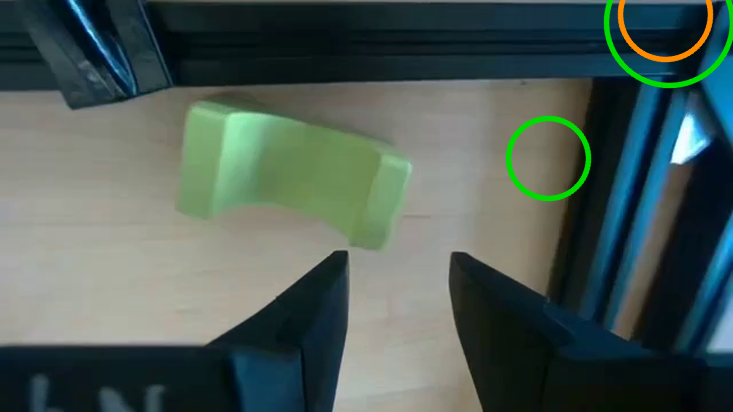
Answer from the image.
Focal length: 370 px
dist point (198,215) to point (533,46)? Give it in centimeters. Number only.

11

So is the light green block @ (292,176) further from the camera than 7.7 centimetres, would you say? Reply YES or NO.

YES

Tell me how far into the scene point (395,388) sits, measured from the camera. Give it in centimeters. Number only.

17

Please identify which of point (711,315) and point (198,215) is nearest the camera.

point (198,215)

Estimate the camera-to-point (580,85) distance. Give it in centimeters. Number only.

12

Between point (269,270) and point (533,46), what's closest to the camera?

point (533,46)

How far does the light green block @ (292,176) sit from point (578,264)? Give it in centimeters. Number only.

11

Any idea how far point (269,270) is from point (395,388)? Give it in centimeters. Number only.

8

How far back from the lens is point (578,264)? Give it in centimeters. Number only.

14

